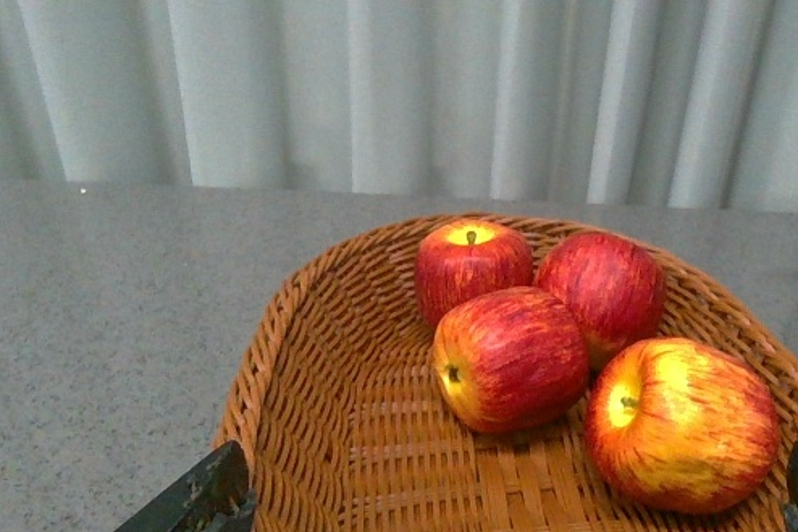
**To shift a zoomed-in viewing window from the red apple @ column 680, row 414 over to the low apple @ column 469, row 257, would the window move left or right?**
left

**If the photo is rotated 90 degrees clockwise, which ends up farther left: the low apple @ column 469, row 257 or the red apple @ column 680, row 414?**
the red apple

